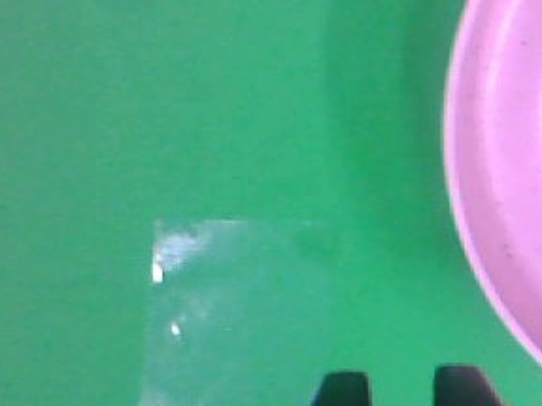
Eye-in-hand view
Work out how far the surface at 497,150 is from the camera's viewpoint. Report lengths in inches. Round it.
approximately 11 inches
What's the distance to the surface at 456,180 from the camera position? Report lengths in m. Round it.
approximately 0.26 meters
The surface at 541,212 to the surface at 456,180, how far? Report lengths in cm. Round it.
approximately 4 centimeters
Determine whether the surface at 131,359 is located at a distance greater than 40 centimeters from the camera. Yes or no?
no
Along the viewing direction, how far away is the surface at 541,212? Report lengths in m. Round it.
approximately 0.28 meters
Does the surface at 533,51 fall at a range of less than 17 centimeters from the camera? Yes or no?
no
